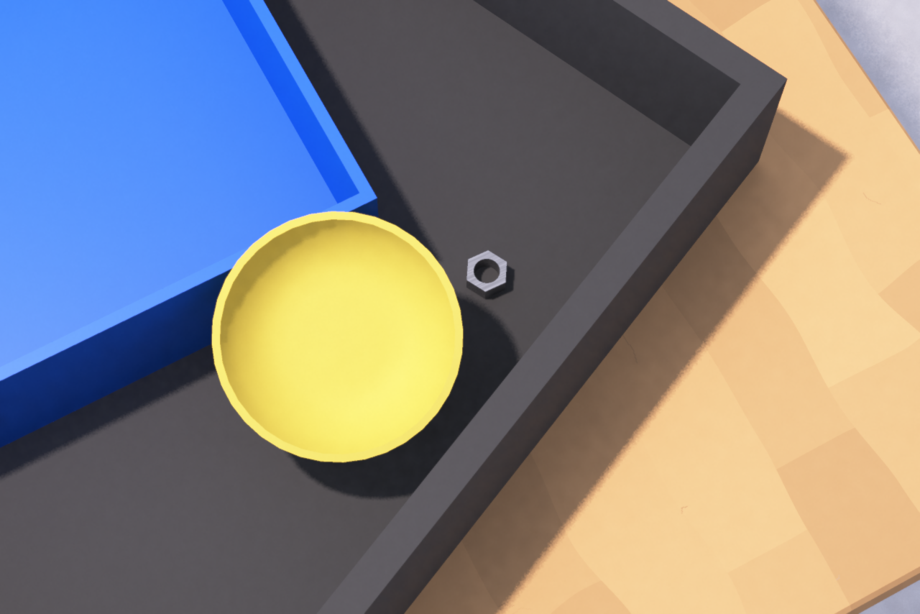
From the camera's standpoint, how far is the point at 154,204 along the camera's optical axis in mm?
817

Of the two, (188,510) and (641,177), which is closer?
(188,510)

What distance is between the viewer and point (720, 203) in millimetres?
813

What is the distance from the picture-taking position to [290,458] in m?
0.78

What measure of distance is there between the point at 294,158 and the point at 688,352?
18.6 cm

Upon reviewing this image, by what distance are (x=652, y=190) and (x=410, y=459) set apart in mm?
157

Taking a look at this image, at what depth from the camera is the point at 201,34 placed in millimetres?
847

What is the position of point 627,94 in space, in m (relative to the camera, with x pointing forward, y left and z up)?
(0.833, -0.072, 0.091)

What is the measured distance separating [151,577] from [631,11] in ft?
0.96

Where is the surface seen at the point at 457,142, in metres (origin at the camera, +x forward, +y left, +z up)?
(0.832, 0.001, 0.070)

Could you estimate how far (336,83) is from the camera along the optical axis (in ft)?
2.76

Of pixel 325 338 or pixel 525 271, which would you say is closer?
pixel 325 338

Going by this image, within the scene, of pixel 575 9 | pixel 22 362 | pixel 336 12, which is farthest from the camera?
pixel 336 12

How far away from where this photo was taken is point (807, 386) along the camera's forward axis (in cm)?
79.7

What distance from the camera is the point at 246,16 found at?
0.81 meters

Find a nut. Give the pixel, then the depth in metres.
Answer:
(486, 262), 0.807 metres

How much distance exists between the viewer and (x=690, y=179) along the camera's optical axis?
2.453ft

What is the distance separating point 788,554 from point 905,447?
0.07 m
